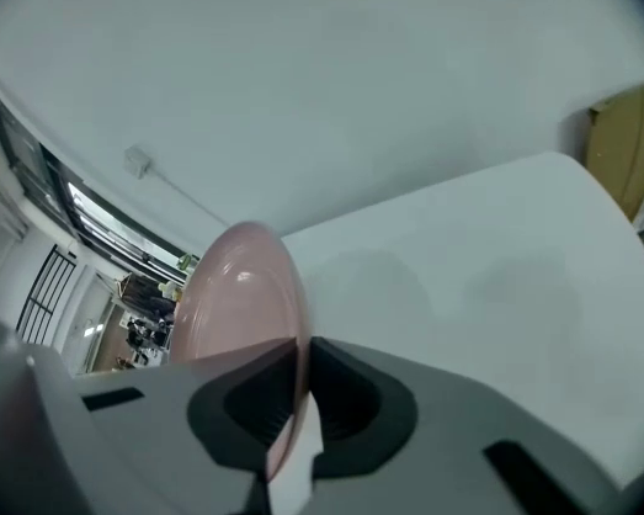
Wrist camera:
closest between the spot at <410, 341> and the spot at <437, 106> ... The spot at <410, 341>.
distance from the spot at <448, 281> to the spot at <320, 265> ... 22.5 cm.
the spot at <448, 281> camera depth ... 21.0 cm.
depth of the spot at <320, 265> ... 36.6 cm.
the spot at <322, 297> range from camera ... 33.0 cm.
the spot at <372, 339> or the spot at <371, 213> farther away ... The spot at <371, 213>.
